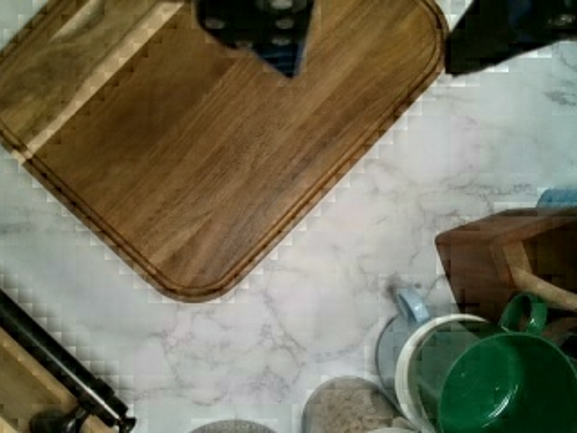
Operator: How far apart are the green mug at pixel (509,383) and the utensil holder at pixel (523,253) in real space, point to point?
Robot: 12.0 cm
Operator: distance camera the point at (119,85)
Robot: 51.8 cm
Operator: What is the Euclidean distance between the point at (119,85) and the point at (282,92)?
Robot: 15.4 cm
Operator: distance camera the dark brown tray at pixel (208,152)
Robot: 52.9 cm
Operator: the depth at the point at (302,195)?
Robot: 53.8 cm
